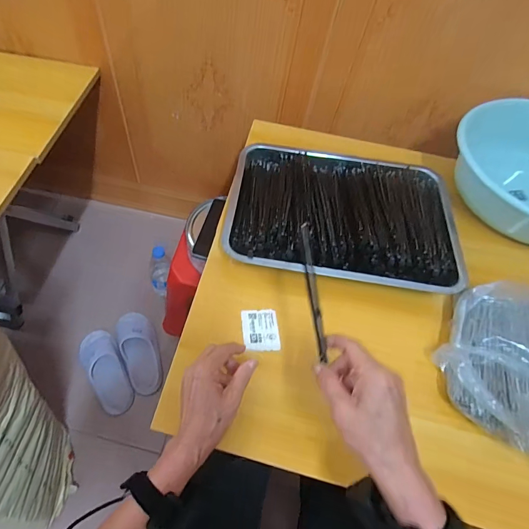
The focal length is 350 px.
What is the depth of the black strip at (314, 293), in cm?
38.5
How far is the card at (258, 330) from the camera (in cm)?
48.4
